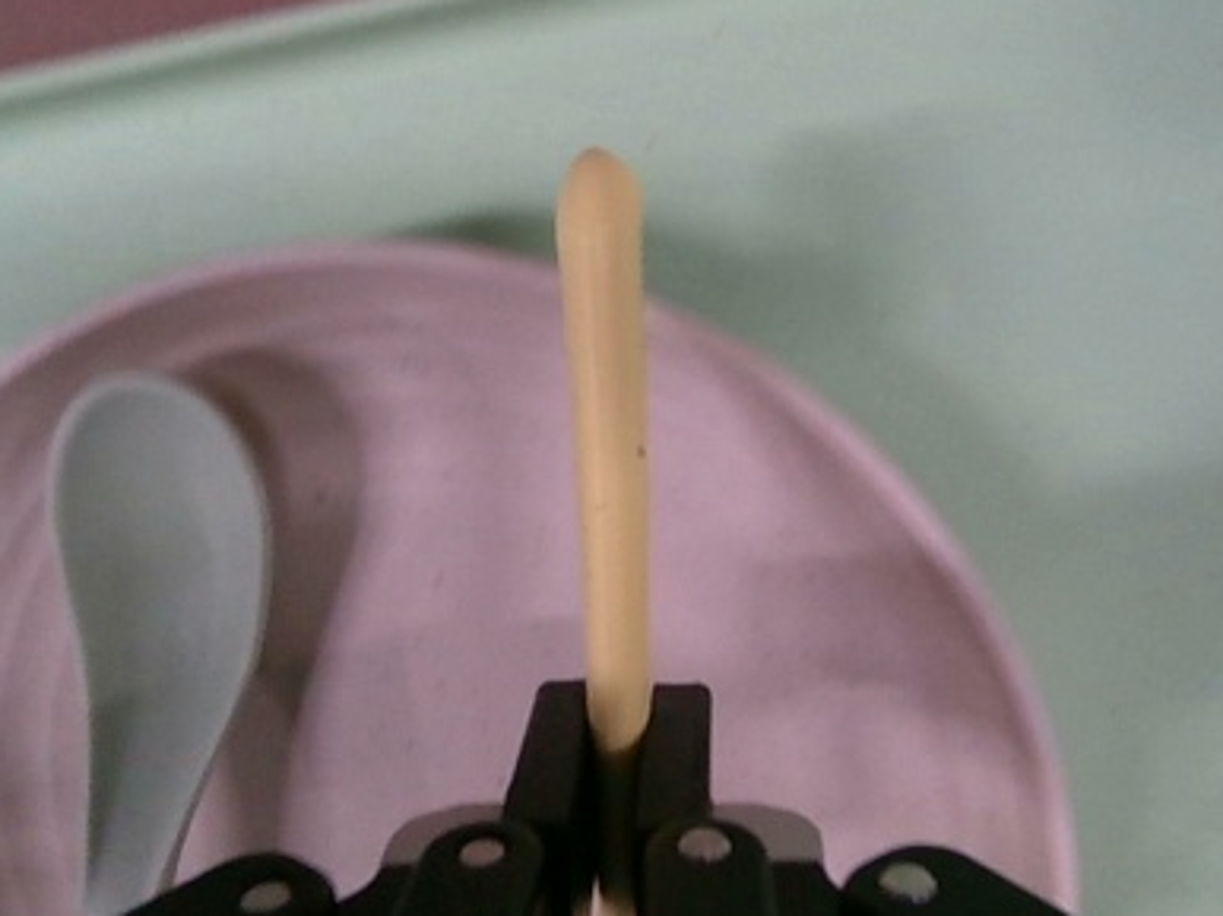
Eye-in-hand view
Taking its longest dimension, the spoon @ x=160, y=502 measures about 73 mm.
